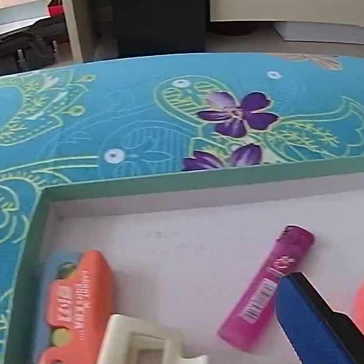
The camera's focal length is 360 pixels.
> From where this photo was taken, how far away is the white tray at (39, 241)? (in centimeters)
about 19.1 cm
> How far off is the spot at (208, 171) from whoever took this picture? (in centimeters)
about 21.1 cm
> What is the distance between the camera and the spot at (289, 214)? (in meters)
about 0.222 m
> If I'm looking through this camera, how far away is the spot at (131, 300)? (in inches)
about 7.3 in
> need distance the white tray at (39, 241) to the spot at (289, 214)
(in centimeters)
about 15.6 cm
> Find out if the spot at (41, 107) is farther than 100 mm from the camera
yes
